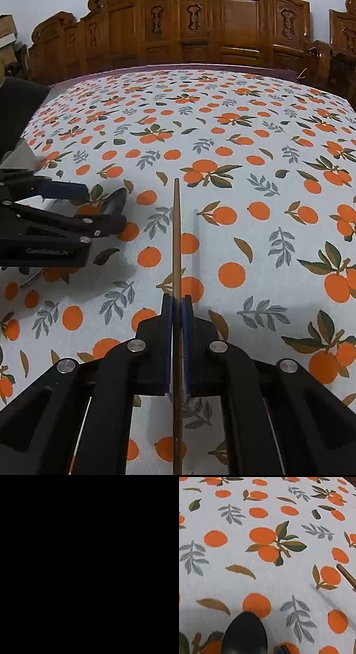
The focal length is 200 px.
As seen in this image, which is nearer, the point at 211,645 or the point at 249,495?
the point at 211,645

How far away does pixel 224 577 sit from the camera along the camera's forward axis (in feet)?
0.495

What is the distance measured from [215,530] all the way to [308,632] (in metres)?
0.121

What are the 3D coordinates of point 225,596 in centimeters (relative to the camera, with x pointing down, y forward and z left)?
(2.3, 14.1, 3.1)

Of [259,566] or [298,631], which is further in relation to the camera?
[259,566]

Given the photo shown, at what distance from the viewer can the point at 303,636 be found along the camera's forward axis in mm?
135

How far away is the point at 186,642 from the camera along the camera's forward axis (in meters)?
0.113

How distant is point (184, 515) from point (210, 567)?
7.5cm

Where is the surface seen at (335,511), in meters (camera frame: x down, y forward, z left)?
(-0.075, 0.253, -0.095)

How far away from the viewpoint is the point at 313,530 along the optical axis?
21.4cm

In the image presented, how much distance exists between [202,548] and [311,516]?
0.135 metres

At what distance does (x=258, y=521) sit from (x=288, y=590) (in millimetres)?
83

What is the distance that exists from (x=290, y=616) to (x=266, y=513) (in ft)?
0.385

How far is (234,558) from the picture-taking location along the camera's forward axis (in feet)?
0.538

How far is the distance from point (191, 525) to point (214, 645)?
0.119 m

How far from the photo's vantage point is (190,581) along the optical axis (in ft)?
0.465

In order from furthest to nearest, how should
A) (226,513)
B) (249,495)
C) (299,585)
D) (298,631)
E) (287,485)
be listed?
1. (287,485)
2. (249,495)
3. (226,513)
4. (299,585)
5. (298,631)

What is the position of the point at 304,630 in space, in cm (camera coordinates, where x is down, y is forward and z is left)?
(4.6, 13.8, -2.9)

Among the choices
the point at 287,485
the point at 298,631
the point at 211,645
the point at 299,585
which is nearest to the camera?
the point at 211,645

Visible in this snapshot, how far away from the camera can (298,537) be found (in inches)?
7.84

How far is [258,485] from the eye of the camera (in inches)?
9.92

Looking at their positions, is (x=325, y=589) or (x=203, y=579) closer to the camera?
(x=203, y=579)

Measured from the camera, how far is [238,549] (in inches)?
6.73
